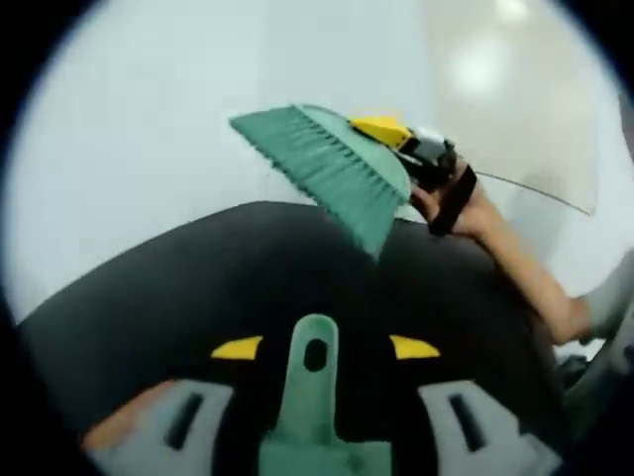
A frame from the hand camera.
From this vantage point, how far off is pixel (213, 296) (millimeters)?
198 mm.
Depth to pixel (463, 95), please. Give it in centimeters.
31.5 cm.
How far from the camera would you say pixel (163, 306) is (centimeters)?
16.8 cm.
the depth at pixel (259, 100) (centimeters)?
51.1 cm.
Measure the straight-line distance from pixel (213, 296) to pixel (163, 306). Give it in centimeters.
6.4 cm.
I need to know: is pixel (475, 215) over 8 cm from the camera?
Yep.
